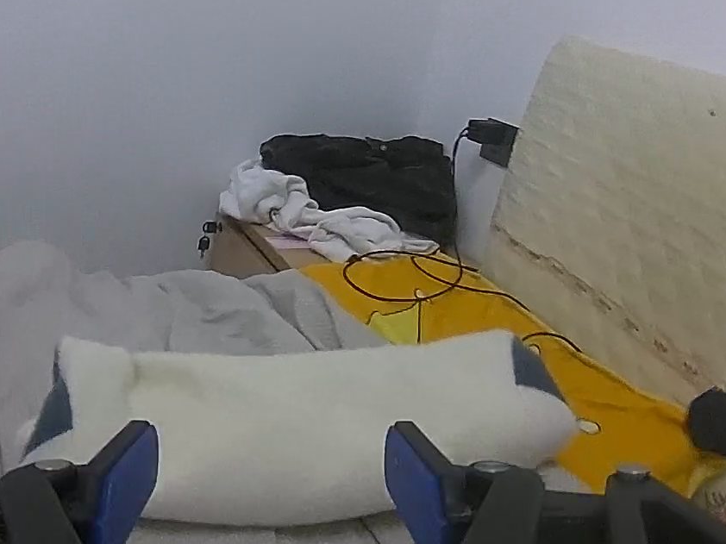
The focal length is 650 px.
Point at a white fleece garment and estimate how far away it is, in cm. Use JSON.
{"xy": [262, 438], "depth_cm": 58.3}
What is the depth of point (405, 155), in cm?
152.6
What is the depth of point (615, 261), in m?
0.89
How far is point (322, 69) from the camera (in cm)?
143.8
